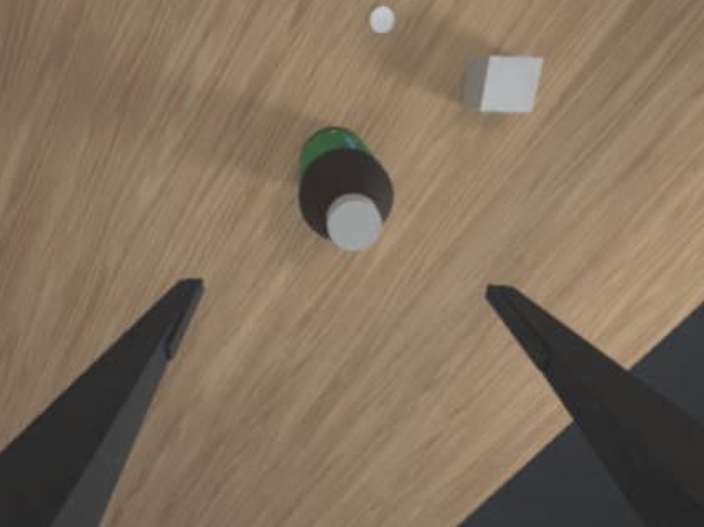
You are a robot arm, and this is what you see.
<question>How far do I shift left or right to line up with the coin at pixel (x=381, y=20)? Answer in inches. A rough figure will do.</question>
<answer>right: 2 inches</answer>
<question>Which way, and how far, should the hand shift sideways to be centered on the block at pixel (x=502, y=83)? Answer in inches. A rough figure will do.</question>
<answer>right: 5 inches</answer>
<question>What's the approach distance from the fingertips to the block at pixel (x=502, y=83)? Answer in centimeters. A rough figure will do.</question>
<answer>24 centimeters</answer>
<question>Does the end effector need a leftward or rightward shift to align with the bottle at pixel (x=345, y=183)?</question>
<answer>right</answer>
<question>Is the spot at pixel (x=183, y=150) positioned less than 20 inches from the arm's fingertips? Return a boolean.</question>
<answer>true</answer>
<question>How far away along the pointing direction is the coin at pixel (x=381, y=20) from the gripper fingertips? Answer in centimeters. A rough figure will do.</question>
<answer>28 centimeters</answer>
